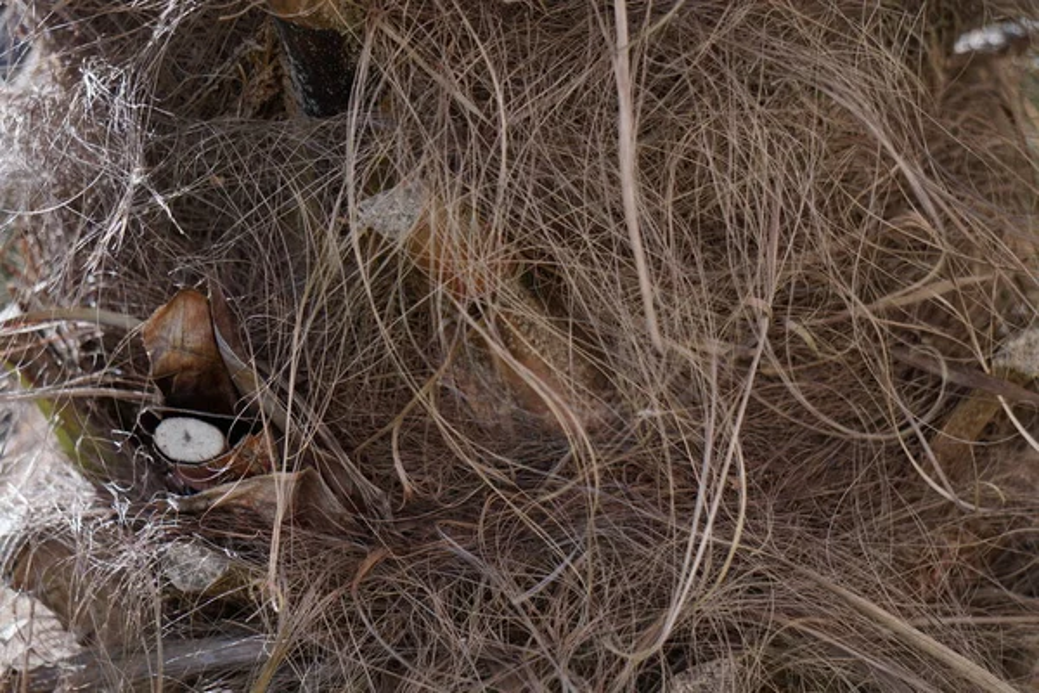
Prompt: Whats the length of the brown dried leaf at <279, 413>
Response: 0.145 m

